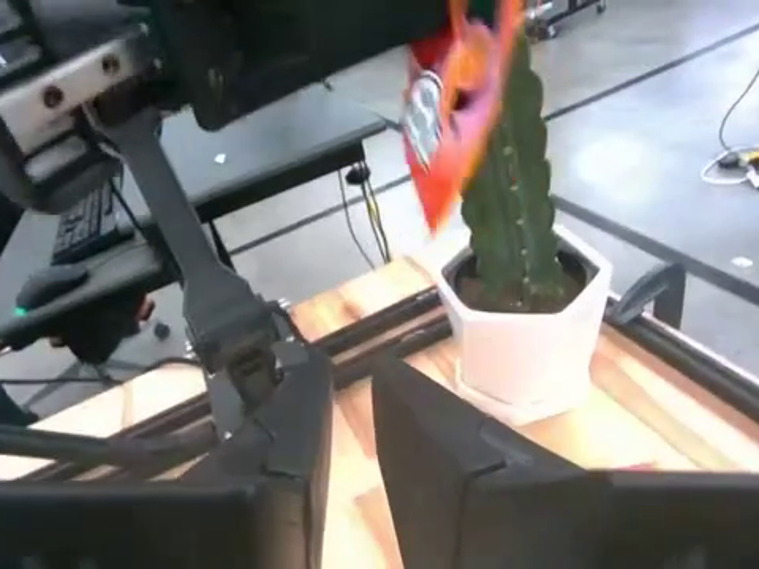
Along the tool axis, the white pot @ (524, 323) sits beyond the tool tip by 26.6 cm.
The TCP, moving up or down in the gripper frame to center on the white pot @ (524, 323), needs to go 11.0 cm down.
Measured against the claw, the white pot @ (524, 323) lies right.
